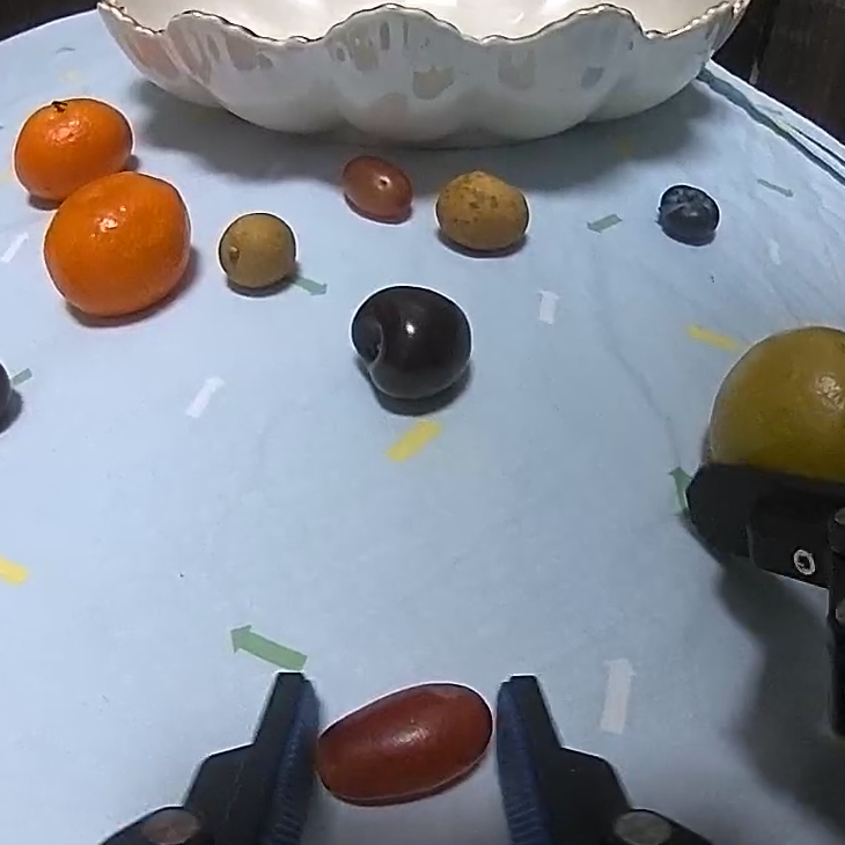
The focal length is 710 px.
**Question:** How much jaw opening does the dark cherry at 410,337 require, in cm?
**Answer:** 2.8 cm

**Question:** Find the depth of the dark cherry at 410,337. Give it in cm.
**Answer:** 15.6 cm

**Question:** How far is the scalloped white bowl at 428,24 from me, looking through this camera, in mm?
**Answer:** 163 mm

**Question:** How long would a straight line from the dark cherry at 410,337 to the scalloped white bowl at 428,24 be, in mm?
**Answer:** 97 mm

